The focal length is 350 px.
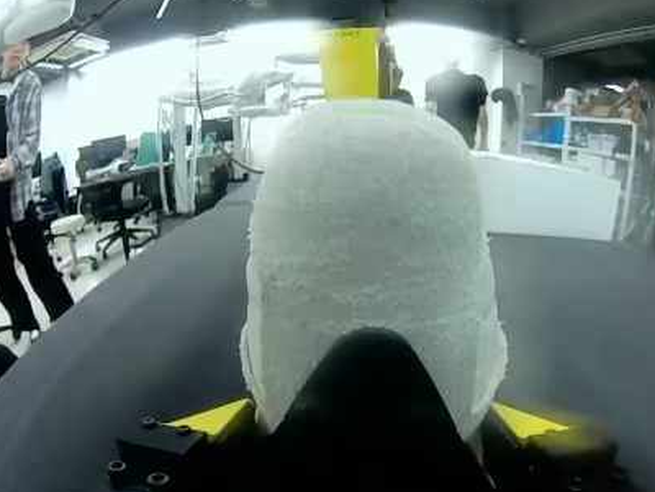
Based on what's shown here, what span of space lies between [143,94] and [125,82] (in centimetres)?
32.5

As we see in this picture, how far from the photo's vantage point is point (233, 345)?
0.19 meters

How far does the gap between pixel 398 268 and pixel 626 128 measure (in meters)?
3.73

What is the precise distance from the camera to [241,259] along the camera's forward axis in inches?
13.07

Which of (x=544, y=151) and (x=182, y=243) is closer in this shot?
(x=182, y=243)

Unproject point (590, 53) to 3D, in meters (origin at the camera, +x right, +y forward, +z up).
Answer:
(3.404, 3.159, 2.810)

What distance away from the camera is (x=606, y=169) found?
101.41 inches

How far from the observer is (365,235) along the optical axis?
0.282ft

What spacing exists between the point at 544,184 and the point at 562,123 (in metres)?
4.21

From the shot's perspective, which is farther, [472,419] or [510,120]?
[510,120]

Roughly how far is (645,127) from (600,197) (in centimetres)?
312.6

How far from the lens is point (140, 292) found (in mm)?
266

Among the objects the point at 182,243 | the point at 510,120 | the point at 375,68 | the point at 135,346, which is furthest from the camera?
the point at 510,120

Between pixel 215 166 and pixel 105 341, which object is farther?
pixel 215 166

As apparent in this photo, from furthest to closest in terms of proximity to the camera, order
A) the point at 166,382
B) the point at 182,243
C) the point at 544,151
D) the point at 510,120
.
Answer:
the point at 510,120 > the point at 544,151 > the point at 182,243 > the point at 166,382

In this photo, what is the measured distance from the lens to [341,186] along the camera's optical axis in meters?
0.09

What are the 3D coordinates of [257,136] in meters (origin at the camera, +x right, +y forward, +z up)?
(-0.815, 3.790, 1.249)

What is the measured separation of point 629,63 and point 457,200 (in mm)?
5035

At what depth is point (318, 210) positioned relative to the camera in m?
0.09

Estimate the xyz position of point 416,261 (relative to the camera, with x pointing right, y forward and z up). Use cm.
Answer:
(2.2, 8.6, -0.4)

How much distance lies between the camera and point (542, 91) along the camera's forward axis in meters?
4.14

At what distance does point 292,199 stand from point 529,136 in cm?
525.3

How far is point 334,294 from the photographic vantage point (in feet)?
0.29
